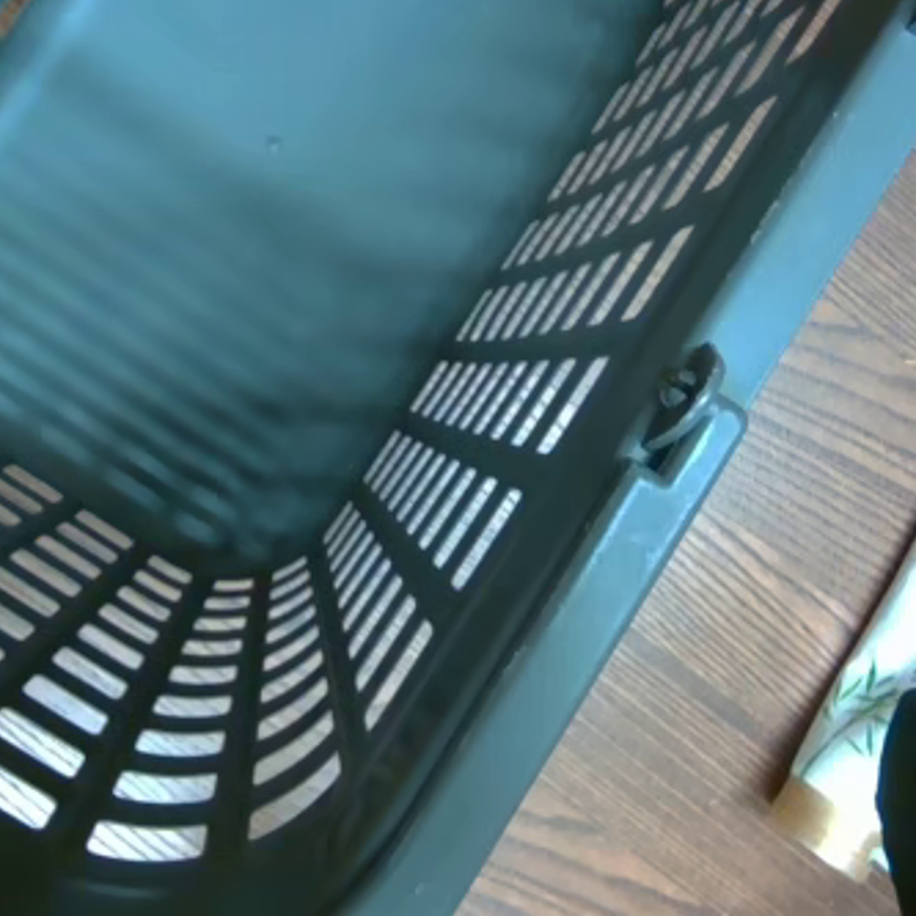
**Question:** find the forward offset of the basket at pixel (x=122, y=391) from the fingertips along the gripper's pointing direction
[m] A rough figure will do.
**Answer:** 0.30 m

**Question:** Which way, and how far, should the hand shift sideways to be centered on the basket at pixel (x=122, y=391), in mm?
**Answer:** left 125 mm

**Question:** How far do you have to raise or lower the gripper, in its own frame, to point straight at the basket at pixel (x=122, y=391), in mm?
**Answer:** down 93 mm

